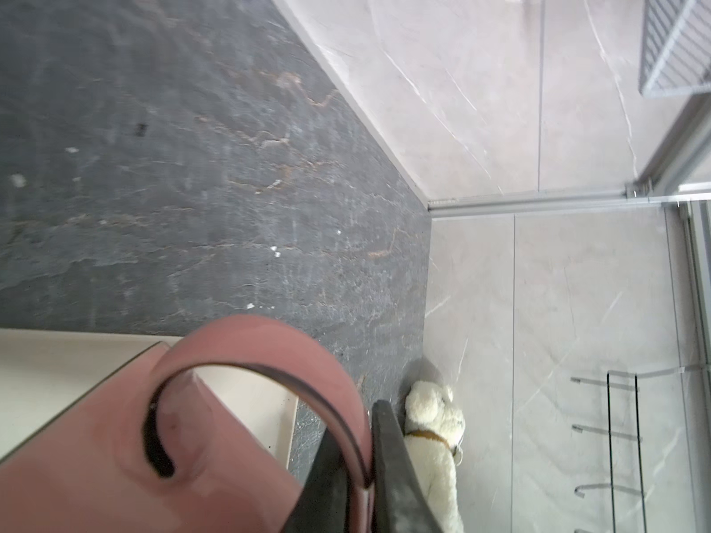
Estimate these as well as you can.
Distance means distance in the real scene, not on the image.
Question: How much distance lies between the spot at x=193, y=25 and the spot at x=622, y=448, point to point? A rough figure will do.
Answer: Around 79 centimeters.

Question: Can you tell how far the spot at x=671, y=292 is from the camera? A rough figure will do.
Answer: Around 52 centimeters.

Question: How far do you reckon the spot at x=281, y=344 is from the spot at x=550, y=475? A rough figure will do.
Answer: Around 70 centimeters.

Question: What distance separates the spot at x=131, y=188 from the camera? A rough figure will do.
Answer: Around 18 centimeters.

